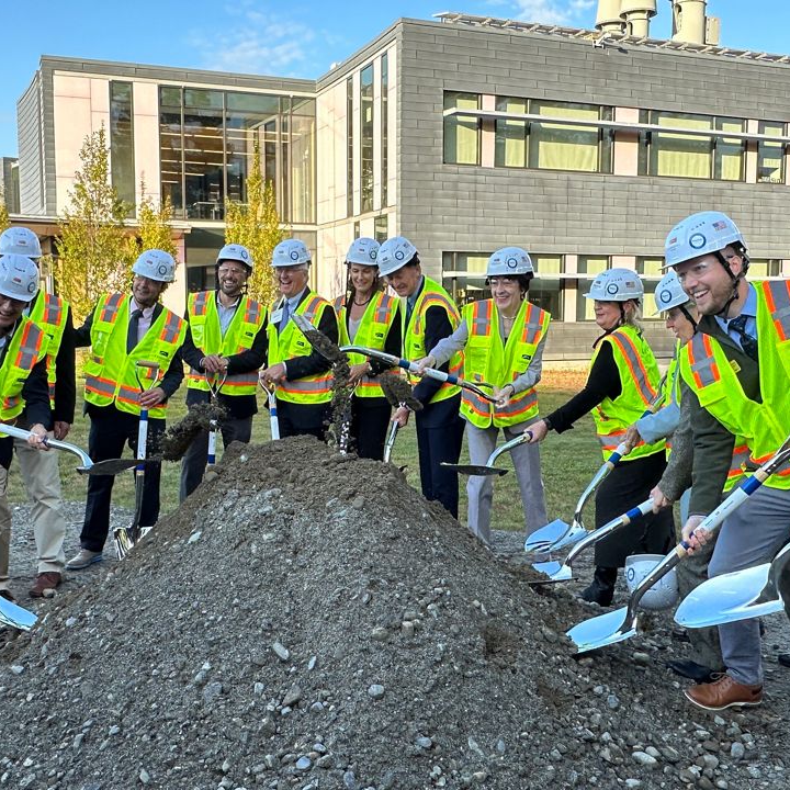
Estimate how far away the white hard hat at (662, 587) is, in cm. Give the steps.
Endpoints: (650, 553), (650, 611)
Real size ≈ 24.1 cm
Size in the image = 611 - 553 = 58 px
Focal length ≈ 940 px
Depth = focal length * real size / size in the image = 940 * 24.1 / 58 = 390.6 cm
